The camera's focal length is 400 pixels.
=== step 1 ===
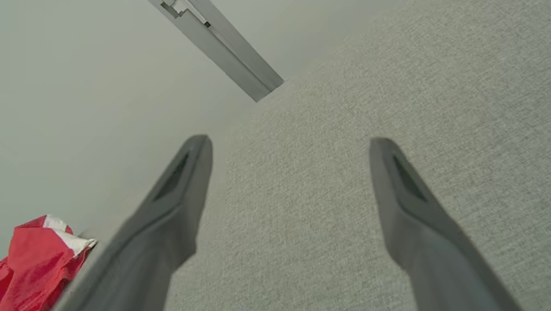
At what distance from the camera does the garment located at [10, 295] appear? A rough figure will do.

Approx. 50 centimetres.

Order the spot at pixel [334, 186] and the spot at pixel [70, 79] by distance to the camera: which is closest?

The spot at pixel [334, 186].

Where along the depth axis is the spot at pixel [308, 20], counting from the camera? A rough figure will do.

Approx. 71 centimetres.

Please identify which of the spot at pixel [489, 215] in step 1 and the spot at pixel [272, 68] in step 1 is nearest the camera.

The spot at pixel [489, 215] in step 1.

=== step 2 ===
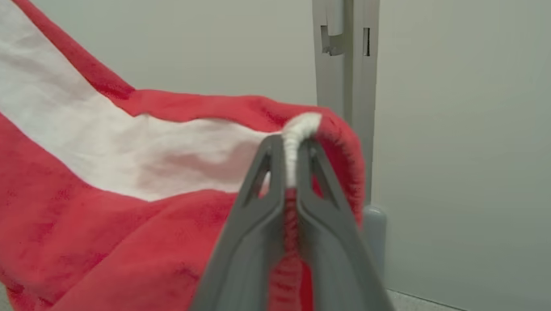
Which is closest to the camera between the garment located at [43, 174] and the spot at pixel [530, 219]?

The garment located at [43, 174].

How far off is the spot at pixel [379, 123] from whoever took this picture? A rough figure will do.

Approx. 52 centimetres.

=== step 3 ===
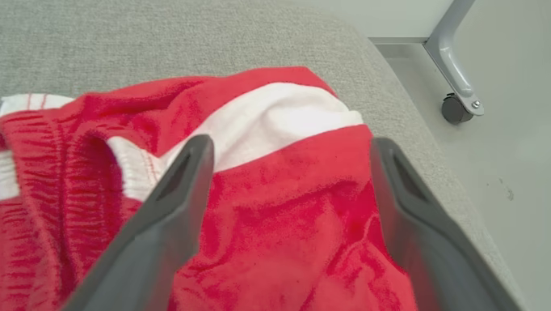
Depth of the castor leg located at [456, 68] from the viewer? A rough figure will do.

Approx. 81 centimetres.

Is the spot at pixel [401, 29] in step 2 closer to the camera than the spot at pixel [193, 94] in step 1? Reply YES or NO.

YES.

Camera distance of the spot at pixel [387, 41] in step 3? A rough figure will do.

Approx. 80 centimetres.

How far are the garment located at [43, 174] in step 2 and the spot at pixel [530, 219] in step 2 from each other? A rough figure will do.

Approx. 53 centimetres.

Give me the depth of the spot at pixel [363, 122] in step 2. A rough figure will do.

Approx. 53 centimetres.

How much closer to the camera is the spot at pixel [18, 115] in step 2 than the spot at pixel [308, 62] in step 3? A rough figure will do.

10 centimetres.

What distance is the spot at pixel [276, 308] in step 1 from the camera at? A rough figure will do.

Approx. 25 centimetres.

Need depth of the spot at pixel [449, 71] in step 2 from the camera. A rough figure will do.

Approx. 45 centimetres.

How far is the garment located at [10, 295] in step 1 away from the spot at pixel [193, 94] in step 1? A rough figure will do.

Approx. 45 centimetres.

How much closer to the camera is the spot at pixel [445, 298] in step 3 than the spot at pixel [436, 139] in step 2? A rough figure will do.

43 centimetres.

